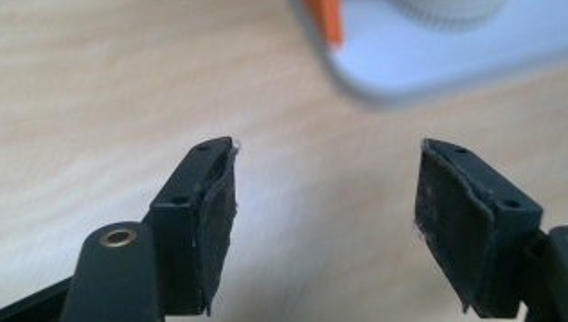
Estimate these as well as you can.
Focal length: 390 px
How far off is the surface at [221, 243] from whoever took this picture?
It's 8.8 cm away.

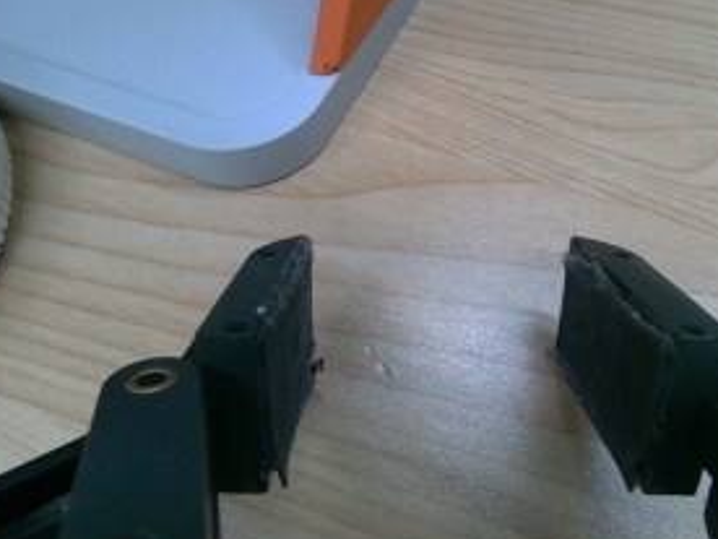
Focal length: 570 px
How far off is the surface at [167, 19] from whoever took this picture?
It's 14.8 cm away.

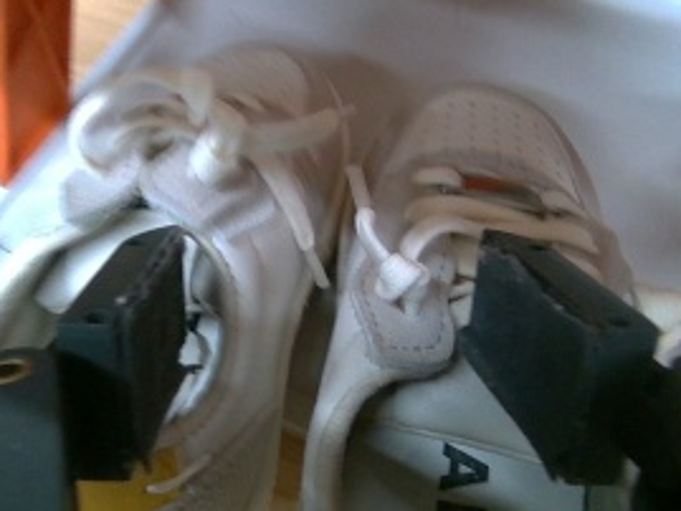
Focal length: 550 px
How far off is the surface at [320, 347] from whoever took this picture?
It's 16.6 cm away.

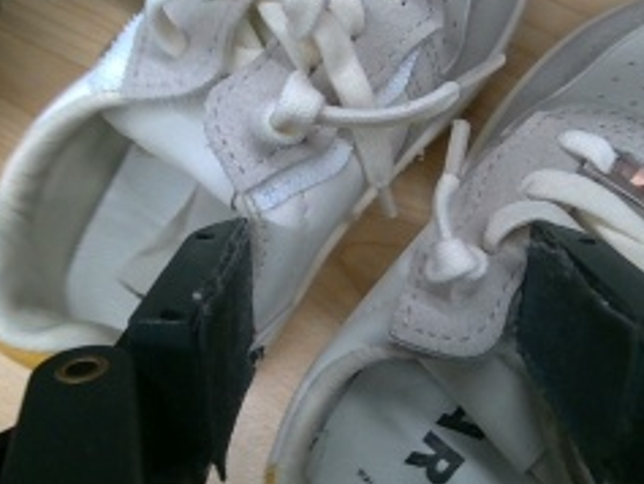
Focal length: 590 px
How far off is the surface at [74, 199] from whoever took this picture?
It's 12.8 cm away.

